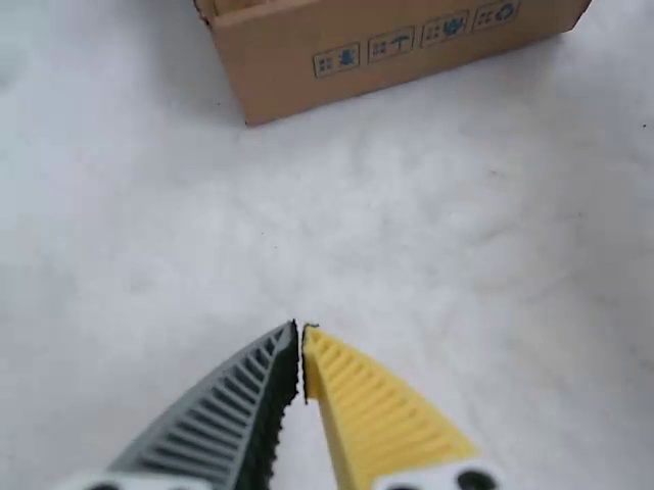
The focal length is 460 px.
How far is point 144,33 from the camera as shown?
0.856 ft

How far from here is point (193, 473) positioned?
7.9cm

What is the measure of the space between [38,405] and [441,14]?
222 mm

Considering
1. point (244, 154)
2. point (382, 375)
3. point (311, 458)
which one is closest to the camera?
point (382, 375)

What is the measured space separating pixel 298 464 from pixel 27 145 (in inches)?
8.20

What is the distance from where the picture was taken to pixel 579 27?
216mm

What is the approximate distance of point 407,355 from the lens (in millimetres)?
167

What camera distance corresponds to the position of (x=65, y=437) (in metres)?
0.170

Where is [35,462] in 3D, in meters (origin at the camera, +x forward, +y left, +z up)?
(0.168, 0.107, -0.079)

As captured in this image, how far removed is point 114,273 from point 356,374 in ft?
0.433

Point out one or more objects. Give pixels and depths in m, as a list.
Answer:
- box [388, 46]: 0.196 m

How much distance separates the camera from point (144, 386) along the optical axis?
0.173 meters

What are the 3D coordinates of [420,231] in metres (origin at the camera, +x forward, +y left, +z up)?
(0.185, -0.037, 0.006)

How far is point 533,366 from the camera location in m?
0.159

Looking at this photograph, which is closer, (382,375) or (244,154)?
(382,375)

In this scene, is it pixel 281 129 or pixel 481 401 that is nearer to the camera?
pixel 481 401

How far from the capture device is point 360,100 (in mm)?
215
